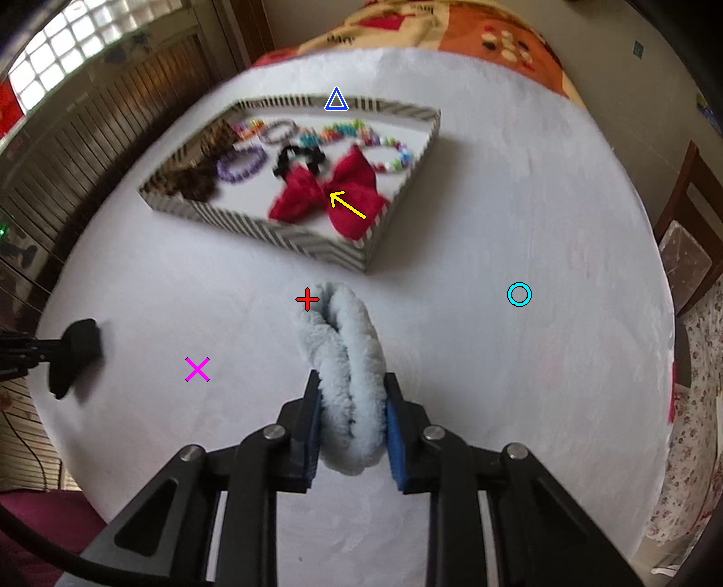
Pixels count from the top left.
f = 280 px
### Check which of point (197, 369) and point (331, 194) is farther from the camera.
point (331, 194)

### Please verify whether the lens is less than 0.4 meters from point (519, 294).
yes

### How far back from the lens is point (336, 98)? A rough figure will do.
0.28 meters

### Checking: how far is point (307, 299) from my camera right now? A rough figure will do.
0.12 meters

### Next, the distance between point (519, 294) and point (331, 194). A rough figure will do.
0.17 meters

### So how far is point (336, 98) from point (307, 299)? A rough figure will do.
0.31 meters

